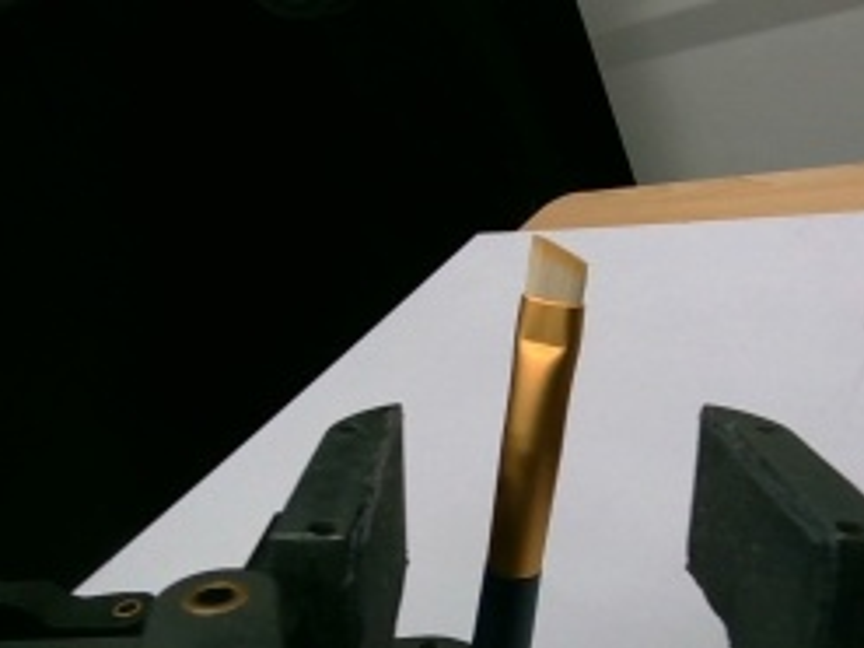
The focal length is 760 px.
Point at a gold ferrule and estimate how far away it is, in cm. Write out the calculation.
Position in the image: (550, 324)
Edges: (516, 575), (552, 304)
Apparent size = √((552 - 516)² + (575 - 304)²) = 273 px
True size ≈ 3.5 cm
Depth = focal length × true size / apparent size = 760 × 3.5 / 273 = 9.7 cm
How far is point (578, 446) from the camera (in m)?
0.358
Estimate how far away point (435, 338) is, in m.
0.519
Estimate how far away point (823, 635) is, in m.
0.071
